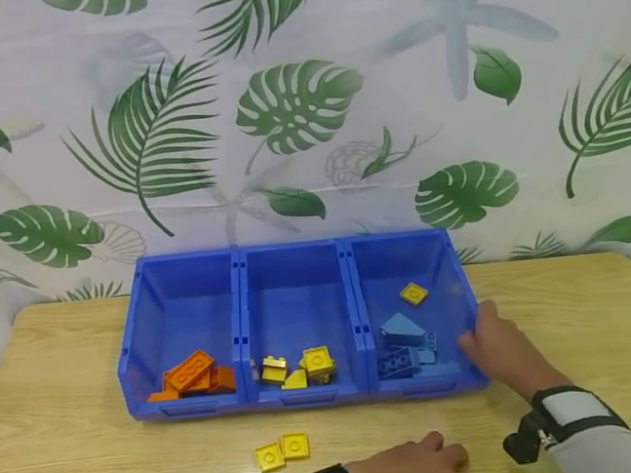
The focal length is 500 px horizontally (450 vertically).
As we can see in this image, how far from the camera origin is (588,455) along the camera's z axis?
1.482 feet

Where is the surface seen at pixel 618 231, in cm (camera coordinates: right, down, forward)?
(48.4, -0.9, 83.9)

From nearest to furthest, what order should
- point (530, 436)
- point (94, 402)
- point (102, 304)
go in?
point (530, 436) → point (94, 402) → point (102, 304)

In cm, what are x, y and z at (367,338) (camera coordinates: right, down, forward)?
(6.4, 13.9, 62.6)

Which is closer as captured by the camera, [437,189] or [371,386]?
[371,386]

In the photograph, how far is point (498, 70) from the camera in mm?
569

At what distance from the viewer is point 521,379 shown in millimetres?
537

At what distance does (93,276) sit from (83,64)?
39.9 cm

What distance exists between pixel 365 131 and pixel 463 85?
122mm

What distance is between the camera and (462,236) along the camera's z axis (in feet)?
2.614

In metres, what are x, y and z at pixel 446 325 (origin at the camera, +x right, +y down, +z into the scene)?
(0.188, 0.143, 0.740)

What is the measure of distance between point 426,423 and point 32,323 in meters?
0.626

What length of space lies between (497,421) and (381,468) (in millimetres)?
238

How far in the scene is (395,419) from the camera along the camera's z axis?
2.173ft

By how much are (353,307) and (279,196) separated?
7.56 inches

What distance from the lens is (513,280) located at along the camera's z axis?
2.687ft

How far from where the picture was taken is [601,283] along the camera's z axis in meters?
0.809

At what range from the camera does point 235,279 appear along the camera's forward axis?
2.304 feet

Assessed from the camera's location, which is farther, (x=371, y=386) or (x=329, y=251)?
(x=329, y=251)

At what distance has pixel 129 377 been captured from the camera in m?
0.619

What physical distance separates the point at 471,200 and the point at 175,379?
498 millimetres

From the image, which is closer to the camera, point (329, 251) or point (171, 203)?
point (171, 203)

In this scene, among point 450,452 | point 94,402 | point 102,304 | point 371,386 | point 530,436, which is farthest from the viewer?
point 102,304
